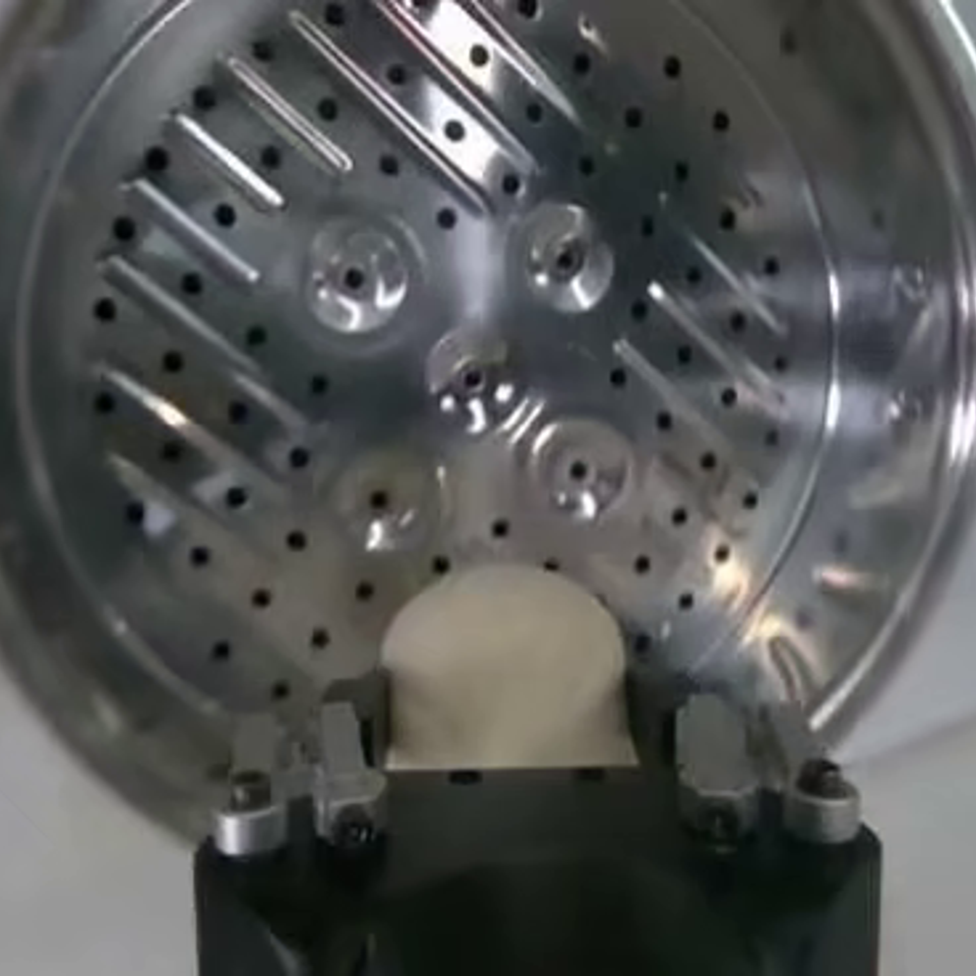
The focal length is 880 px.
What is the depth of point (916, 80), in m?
0.245
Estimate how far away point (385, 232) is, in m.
0.283
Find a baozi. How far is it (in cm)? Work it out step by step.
Pixel: (502, 669)
Opposite edges: (388, 670), (624, 663)
Span in pixels = √((624 - 388)² + (670 - 663)²) = 236 px
Physical span ≈ 6.2 cm
Distance = focal length · physical span / span in pixels = 880 · 6.2 / 236 = 23.1 cm
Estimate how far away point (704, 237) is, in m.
0.311
